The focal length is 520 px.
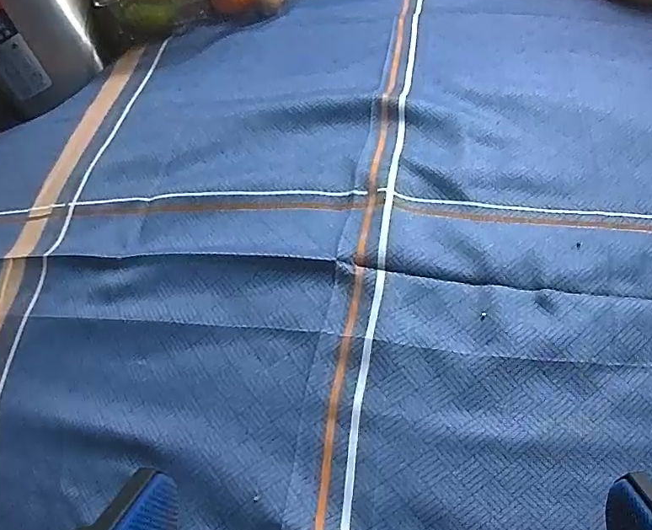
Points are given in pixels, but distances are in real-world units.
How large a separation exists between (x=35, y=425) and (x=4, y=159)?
0.250 m

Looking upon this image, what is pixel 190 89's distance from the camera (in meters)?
0.338

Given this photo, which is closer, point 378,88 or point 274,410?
point 274,410

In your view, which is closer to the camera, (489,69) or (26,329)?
(26,329)

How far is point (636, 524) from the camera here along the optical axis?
0.262 feet

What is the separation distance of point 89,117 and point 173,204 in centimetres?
15.1

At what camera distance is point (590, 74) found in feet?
0.869

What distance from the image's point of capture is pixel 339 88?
0.987 feet

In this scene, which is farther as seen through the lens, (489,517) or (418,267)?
(418,267)

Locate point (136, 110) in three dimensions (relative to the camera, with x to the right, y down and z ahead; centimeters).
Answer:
(-13.7, -11.1, 34.2)

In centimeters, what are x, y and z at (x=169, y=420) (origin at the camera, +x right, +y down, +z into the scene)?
(-6.8, 6.5, 20.8)

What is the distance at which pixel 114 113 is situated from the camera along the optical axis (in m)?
0.348

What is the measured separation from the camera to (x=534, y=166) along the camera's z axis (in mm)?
239

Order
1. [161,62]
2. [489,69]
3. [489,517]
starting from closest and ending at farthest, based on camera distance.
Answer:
[489,517], [489,69], [161,62]

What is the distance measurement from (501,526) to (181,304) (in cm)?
17.0

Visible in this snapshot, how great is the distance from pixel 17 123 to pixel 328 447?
401 millimetres

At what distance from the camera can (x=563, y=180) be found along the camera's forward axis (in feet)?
0.756

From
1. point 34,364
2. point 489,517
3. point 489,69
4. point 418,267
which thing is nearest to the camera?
point 489,517

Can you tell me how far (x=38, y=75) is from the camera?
36.2 cm

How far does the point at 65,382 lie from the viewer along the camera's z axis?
0.760 feet

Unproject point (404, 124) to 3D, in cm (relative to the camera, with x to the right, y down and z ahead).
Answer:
(4.1, -7.7, 27.1)

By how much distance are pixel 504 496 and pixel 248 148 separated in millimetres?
221

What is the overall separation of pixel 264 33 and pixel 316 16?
0.130 ft
